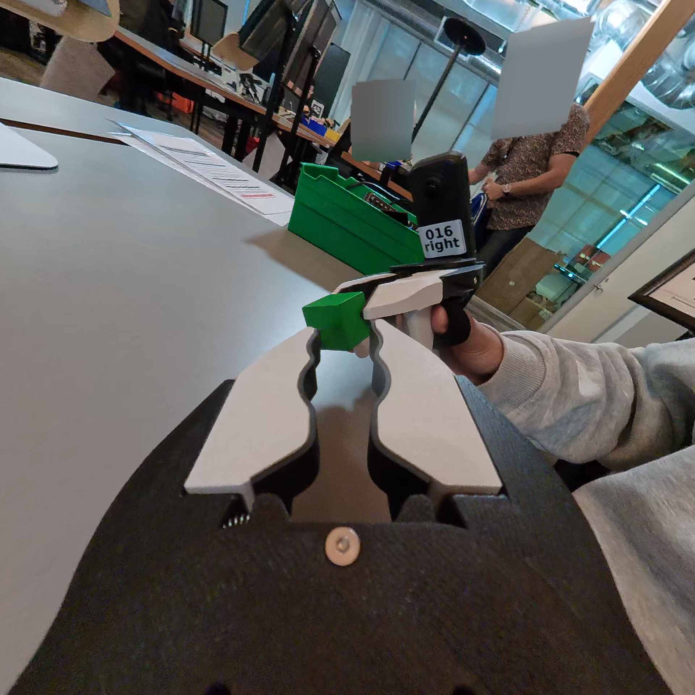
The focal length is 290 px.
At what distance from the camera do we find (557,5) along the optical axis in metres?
3.015

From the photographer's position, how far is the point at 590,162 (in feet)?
14.970

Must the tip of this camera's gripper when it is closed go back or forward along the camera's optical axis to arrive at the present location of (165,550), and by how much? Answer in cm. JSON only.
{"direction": "back", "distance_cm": 9.1}

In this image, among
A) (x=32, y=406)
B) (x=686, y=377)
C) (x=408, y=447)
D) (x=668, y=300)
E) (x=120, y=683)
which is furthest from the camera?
(x=668, y=300)

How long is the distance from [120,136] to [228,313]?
0.441 metres

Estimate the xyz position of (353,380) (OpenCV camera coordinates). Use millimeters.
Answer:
(6, 31, 273)

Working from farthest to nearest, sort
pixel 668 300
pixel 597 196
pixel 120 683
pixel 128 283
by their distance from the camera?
pixel 597 196 > pixel 668 300 > pixel 128 283 > pixel 120 683

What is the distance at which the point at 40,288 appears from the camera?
0.192 meters

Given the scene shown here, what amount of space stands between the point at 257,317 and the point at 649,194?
6.309 m

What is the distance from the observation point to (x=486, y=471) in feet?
0.216

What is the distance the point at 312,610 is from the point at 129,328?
0.724 feet

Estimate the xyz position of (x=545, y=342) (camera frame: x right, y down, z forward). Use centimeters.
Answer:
(19.5, -0.4, 28.7)

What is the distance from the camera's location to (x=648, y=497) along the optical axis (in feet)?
0.710

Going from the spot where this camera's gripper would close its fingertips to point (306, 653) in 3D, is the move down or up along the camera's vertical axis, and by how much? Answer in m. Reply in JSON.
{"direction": "down", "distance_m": 0.051}

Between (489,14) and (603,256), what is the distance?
137.86 inches

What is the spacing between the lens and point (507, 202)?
6.163ft

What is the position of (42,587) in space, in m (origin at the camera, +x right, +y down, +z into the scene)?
(-0.107, 0.084, 0.103)

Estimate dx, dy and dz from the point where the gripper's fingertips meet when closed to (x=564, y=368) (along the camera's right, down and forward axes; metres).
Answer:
(0.213, 0.030, 0.141)

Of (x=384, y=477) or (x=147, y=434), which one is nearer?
(x=384, y=477)

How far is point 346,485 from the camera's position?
0.615 feet

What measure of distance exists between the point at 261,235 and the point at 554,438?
1.465ft

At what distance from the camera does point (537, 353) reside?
279mm

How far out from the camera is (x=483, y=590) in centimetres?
4.5

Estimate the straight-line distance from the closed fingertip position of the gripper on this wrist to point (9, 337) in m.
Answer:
0.185

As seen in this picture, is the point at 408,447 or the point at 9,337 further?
the point at 9,337

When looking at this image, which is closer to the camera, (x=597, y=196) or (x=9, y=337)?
(x=9, y=337)

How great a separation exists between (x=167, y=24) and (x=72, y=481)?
177.04 inches
